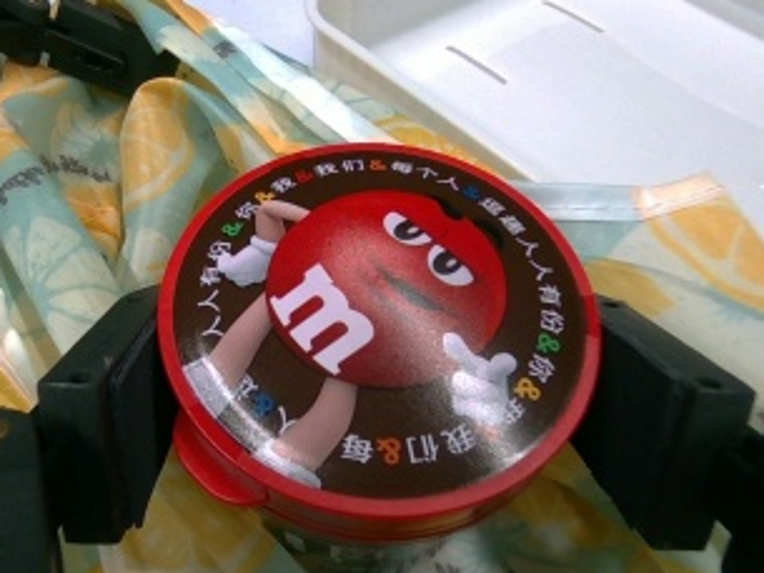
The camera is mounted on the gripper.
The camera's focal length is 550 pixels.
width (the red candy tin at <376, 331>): 6.2 cm
